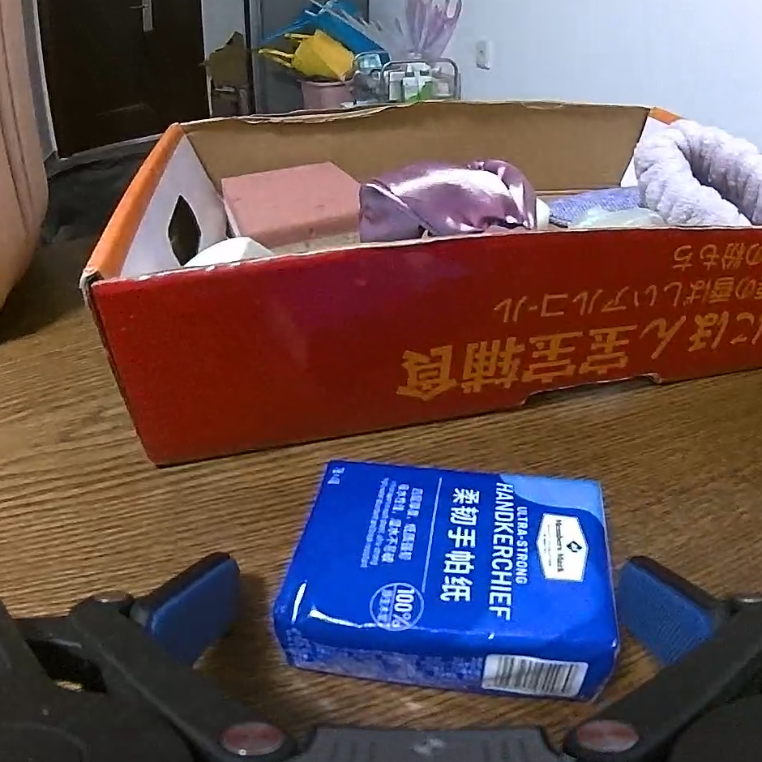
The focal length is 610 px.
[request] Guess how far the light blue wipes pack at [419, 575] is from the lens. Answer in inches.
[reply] roughly 4.9 in
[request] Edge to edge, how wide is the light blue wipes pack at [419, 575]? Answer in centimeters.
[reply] roughly 7.0 cm
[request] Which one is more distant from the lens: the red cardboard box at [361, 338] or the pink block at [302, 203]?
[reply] the pink block
